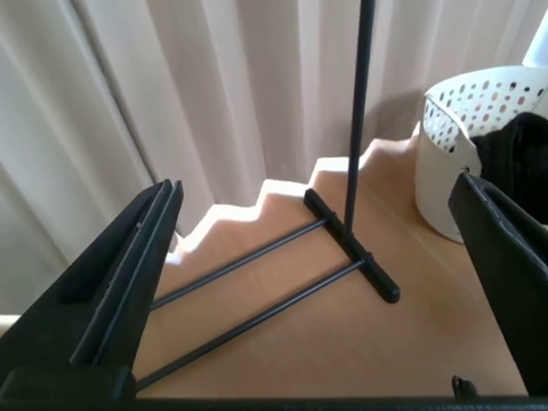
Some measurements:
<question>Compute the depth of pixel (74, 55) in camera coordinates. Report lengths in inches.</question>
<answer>Pixel (74, 55) sits about 24.5 in away.</answer>
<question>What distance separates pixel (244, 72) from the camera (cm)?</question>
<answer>Close to 87.2 cm.</answer>
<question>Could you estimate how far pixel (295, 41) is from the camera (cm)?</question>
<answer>Roughly 81.3 cm from the viewpoint.</answer>
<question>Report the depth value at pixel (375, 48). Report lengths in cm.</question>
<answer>Pixel (375, 48) sits about 96.8 cm away.</answer>
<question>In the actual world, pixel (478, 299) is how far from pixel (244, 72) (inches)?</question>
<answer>About 30.6 in, straight-line.</answer>
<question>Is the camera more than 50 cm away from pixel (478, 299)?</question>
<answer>Yep.</answer>
